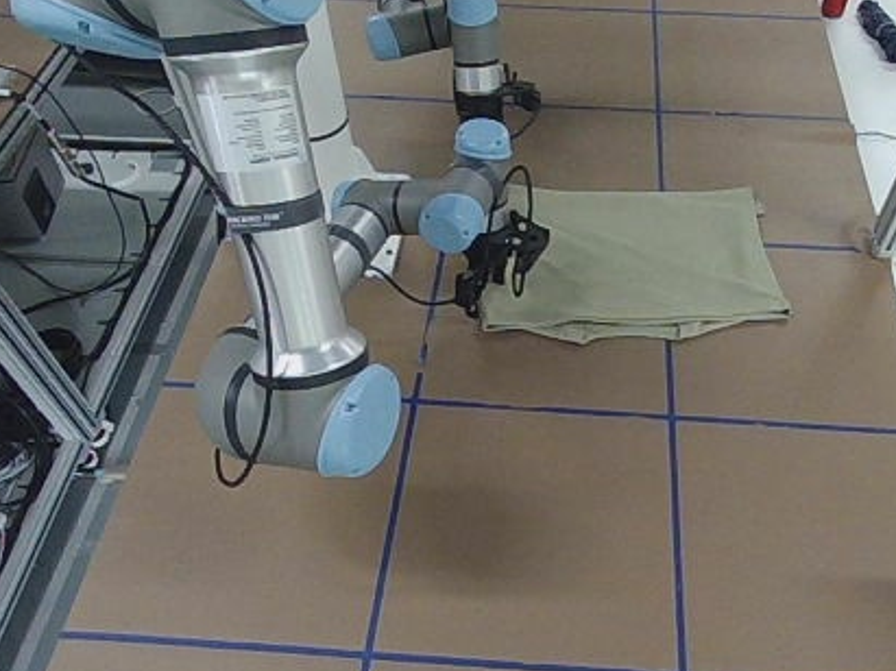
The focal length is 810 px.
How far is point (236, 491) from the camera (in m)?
1.159
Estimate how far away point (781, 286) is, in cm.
139.7
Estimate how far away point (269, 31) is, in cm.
62.6
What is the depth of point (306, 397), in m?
0.766
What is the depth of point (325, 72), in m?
1.213
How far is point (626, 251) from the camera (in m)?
1.440
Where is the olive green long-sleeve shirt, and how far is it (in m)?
(615, 262), 1.425 m
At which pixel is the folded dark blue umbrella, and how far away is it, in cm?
(875, 20), 203.8 cm
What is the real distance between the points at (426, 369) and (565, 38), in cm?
102.3
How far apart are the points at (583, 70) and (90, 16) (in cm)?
132.2
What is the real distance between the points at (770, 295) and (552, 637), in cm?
70.9
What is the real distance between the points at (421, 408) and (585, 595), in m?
0.392
